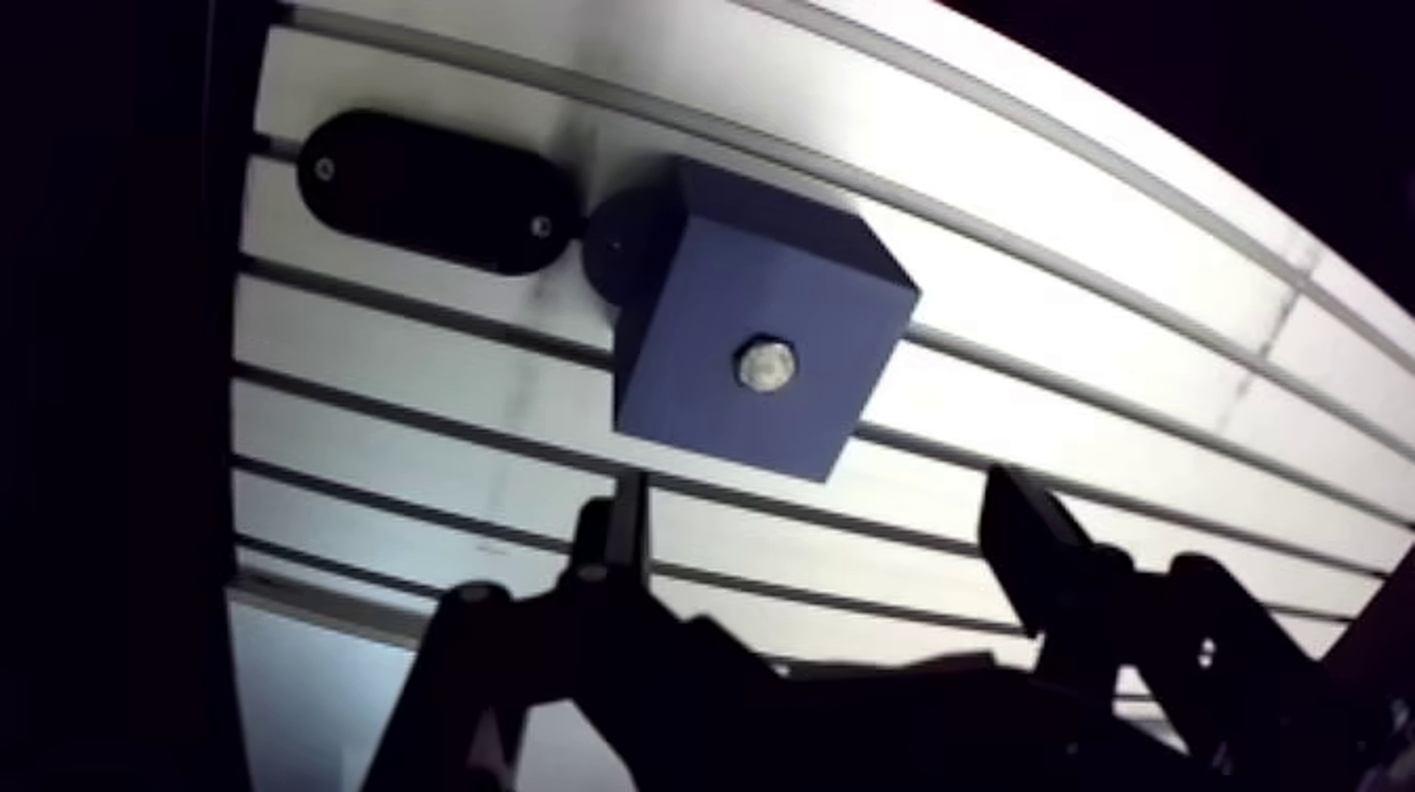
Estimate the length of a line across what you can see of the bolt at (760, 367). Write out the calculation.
Actual size ~ 1.7 cm
Endpoints: (738, 367), (794, 367)
Size in pixels = 794 - 738 = 56 px
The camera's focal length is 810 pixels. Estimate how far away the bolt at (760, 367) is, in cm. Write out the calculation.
Depth = focal length * actual size / size in pixels = 810 * 1.7 / 56 = 24.6 cm
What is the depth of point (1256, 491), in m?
0.386
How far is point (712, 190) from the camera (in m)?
0.247
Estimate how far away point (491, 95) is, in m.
0.261
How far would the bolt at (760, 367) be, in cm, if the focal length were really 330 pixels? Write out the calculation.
Depth = focal length * actual size / size in pixels = 330 * 1.7 / 56 = 10.0 cm
